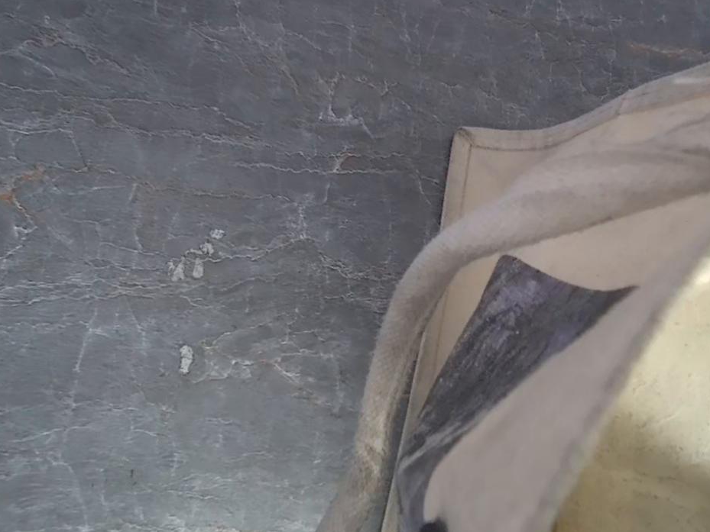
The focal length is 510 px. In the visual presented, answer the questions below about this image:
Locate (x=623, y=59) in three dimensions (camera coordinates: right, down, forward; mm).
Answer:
(203, -146, 357)

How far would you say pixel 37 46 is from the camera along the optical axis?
0.320 metres

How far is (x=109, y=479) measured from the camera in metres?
0.304

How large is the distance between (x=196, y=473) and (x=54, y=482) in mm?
68

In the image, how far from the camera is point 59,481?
11.87 inches

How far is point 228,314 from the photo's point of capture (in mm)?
316

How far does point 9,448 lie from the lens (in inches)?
11.86

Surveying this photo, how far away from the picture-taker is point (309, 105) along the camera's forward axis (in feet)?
1.085

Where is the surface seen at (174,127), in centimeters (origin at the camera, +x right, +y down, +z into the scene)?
(-10.0, -7.6, 32.2)

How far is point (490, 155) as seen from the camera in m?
0.337

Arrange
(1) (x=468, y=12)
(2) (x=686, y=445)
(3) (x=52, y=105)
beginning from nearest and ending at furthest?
(2) (x=686, y=445), (3) (x=52, y=105), (1) (x=468, y=12)

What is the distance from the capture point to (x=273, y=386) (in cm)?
31.4

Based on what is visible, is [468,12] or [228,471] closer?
[228,471]

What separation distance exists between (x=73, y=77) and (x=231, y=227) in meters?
0.114

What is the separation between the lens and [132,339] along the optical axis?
1.018 feet

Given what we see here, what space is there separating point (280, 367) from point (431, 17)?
0.769 ft

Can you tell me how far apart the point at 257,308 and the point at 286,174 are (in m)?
0.077

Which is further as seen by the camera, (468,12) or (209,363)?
(468,12)

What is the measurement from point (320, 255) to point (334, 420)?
93mm

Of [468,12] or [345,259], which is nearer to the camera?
[345,259]

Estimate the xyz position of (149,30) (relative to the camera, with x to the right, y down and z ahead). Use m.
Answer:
(-0.115, -0.129, 0.326)

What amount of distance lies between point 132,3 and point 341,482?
0.289 meters

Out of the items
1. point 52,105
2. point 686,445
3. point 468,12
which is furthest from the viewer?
point 468,12
